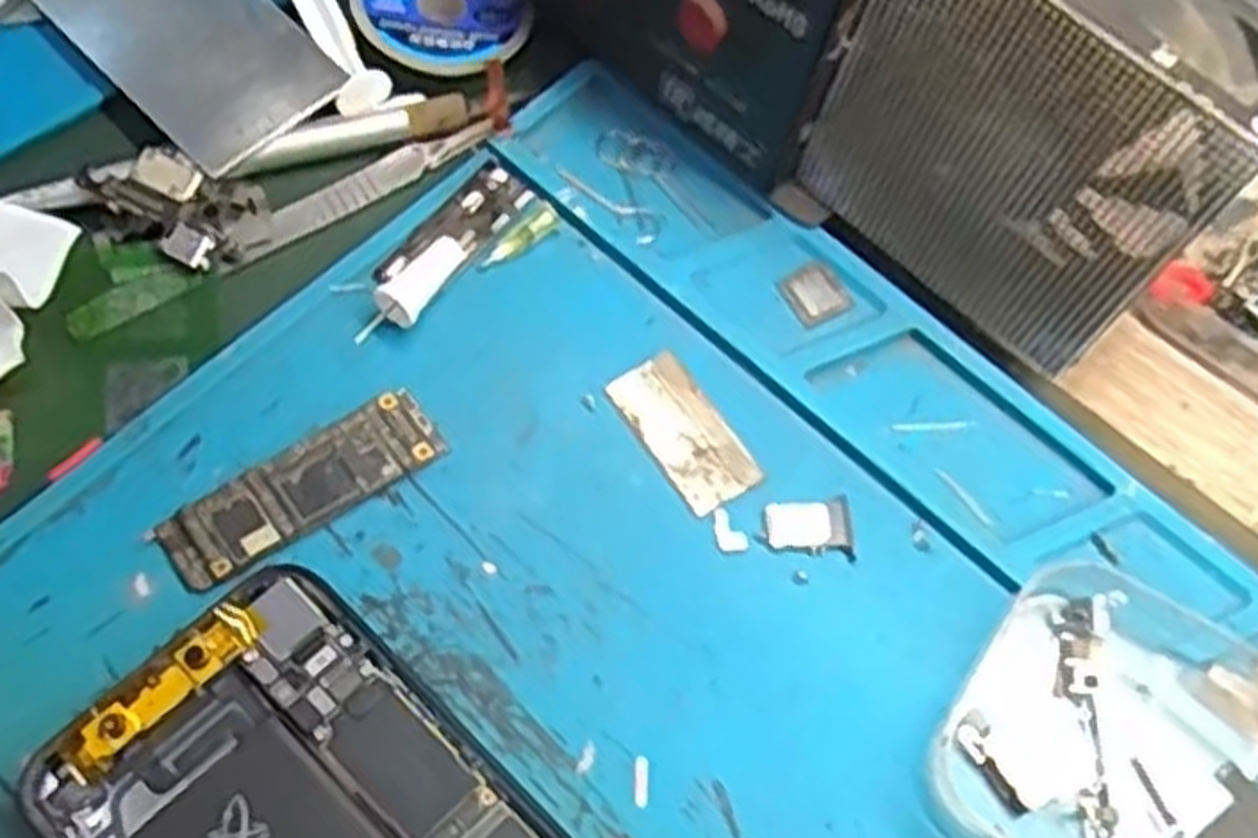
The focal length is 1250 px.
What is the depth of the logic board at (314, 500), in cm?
27.3
